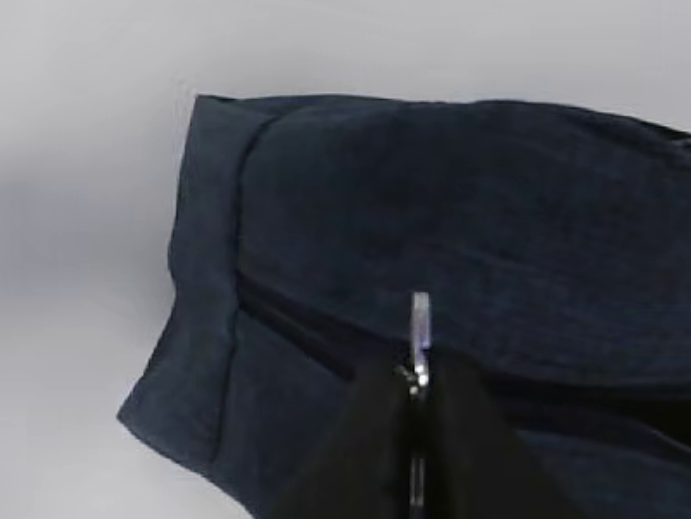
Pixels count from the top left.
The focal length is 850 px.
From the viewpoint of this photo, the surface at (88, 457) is 34.3 centimeters away.
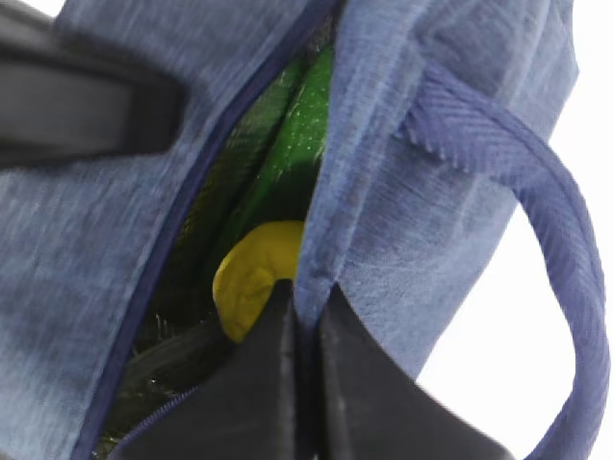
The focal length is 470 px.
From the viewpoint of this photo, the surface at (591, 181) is 25.0 centimeters away.
